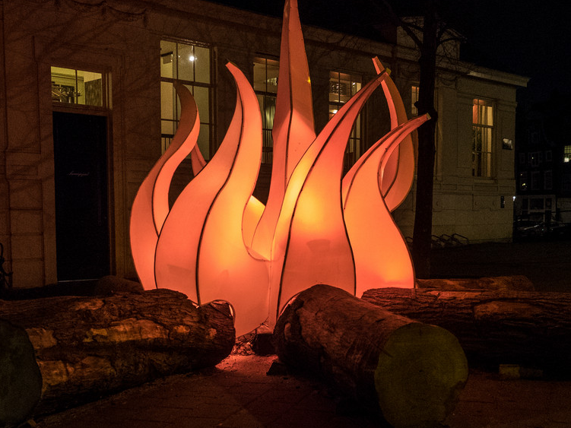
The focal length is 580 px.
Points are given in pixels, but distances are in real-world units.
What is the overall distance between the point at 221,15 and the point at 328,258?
8.14 m

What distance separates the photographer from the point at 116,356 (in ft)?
13.1

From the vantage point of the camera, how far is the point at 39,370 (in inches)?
135

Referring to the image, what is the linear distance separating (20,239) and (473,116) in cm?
1413

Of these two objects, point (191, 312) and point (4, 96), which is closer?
point (191, 312)

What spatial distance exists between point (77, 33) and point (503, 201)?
1468 centimetres

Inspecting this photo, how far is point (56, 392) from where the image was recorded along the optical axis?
11.5 feet

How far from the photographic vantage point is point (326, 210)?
5.03 metres

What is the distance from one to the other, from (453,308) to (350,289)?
33.3 inches

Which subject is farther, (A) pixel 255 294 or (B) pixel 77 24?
(B) pixel 77 24

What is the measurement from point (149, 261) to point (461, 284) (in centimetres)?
304

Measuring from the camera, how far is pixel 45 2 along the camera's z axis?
30.0ft

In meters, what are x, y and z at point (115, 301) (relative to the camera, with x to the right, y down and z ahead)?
(-1.29, 0.66, 4.33)

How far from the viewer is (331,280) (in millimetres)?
5122

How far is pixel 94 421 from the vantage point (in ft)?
11.7

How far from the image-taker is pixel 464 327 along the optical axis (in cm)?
475

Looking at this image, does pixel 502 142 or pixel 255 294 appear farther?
pixel 502 142

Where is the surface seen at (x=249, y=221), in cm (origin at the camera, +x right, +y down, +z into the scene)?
(-36, 7, 583)

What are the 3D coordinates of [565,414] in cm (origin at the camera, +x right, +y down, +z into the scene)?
(172, 124, 389)

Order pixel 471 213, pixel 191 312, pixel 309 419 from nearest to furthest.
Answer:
1. pixel 309 419
2. pixel 191 312
3. pixel 471 213

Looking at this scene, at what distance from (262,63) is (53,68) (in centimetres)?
496

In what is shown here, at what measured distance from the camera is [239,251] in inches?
204

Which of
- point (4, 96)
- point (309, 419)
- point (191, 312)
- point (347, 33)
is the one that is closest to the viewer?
point (309, 419)
